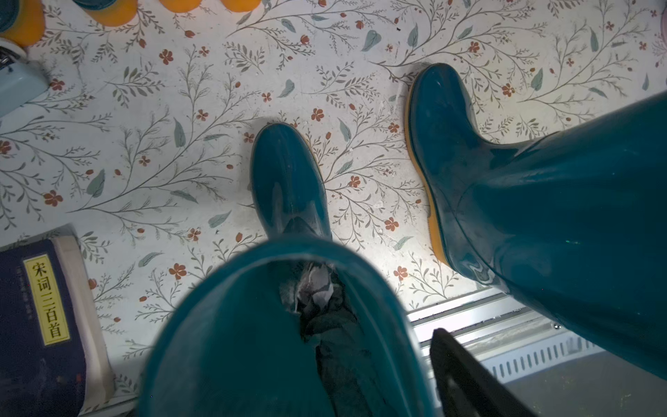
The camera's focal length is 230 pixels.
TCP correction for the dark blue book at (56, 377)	left: 30.6cm and down: 18.5cm
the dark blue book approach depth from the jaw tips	8.9cm
